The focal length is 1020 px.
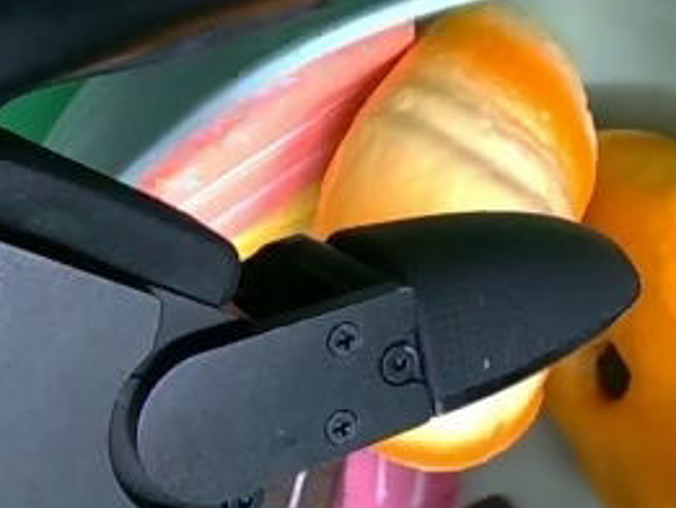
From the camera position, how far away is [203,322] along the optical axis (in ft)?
0.386

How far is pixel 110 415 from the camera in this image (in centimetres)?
11.2

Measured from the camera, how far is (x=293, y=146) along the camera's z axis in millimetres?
215

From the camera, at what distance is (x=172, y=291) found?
0.116m

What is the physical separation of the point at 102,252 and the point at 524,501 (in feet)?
0.714

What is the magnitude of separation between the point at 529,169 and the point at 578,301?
0.066 metres

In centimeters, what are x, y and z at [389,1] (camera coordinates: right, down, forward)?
(0.8, -4.0, 16.0)

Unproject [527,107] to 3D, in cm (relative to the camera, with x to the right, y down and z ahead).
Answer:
(3.8, -2.9, 20.2)

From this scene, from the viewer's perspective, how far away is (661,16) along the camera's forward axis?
0.713 ft

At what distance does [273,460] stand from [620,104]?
166 millimetres

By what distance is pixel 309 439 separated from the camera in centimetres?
12.4

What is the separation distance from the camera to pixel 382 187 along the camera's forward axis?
20.7 centimetres

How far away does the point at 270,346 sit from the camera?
11.8cm

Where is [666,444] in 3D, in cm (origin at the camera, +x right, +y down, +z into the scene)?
(7.8, 4.5, 23.6)

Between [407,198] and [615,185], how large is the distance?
61mm

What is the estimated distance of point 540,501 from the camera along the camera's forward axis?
29.9cm

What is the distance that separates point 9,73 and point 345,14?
0.292 feet
